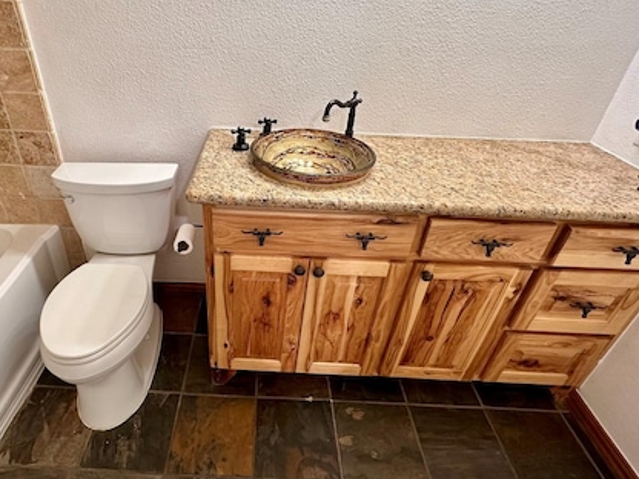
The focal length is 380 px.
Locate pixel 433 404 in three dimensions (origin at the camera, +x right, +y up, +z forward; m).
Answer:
(0.41, -0.62, 1.57)

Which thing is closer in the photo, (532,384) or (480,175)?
(480,175)

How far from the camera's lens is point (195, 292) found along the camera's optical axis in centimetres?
180

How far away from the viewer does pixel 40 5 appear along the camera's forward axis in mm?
1051

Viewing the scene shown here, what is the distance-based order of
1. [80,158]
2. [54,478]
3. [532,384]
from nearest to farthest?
[54,478] < [80,158] < [532,384]

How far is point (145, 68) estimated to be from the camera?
1199mm

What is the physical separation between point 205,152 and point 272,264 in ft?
1.42

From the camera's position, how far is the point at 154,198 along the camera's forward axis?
1272 mm

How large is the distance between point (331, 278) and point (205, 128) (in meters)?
0.72

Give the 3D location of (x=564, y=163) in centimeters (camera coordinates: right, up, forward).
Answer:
(78, 26, 141)

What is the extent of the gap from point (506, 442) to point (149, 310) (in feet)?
4.38

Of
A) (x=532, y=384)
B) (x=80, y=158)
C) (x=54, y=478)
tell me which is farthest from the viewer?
(x=532, y=384)

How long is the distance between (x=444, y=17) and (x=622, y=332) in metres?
1.17

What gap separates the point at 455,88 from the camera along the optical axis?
1404 mm

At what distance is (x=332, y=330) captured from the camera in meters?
1.31

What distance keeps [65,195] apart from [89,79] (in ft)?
1.39

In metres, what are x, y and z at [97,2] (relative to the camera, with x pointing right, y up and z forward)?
(-0.71, 0.76, 1.08)

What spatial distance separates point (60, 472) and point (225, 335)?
2.18 feet

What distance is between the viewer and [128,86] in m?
1.22

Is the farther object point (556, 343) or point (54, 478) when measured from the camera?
point (556, 343)

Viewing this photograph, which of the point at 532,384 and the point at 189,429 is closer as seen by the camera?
the point at 189,429

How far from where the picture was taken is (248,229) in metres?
1.07

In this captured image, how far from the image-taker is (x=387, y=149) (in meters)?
1.37
